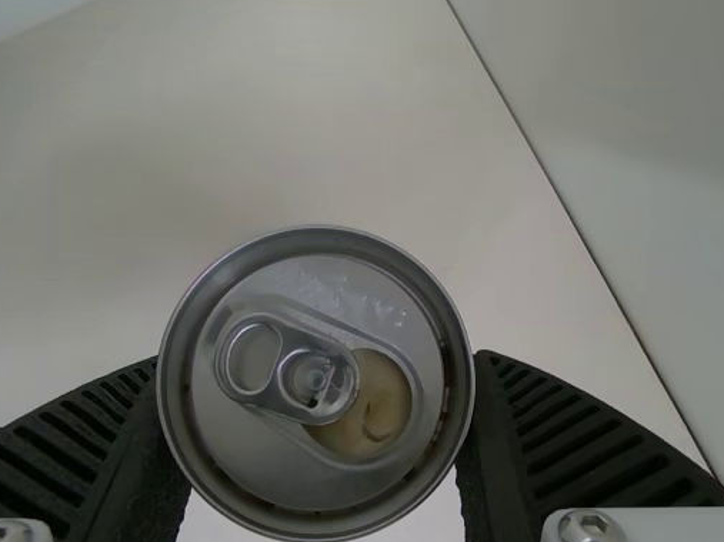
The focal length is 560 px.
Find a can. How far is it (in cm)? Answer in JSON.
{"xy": [317, 371], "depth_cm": 9.5}
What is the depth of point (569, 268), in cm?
26.3
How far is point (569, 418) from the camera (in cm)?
9.2
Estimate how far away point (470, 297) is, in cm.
25.9
